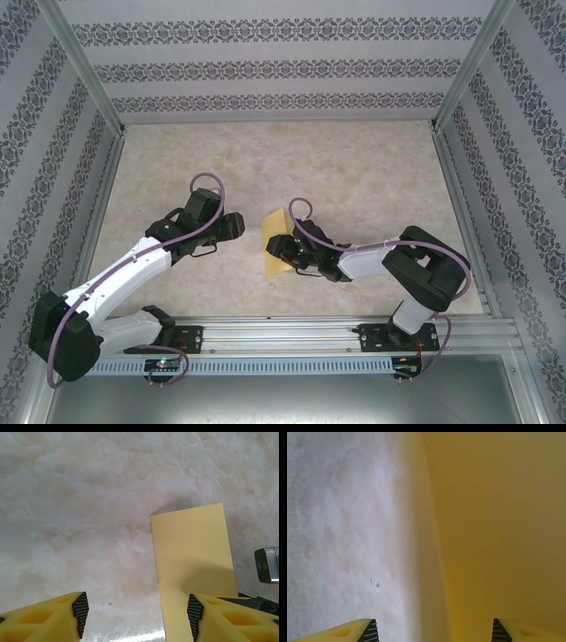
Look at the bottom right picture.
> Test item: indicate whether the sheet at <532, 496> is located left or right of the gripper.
right
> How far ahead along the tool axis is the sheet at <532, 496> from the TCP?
0.8 inches
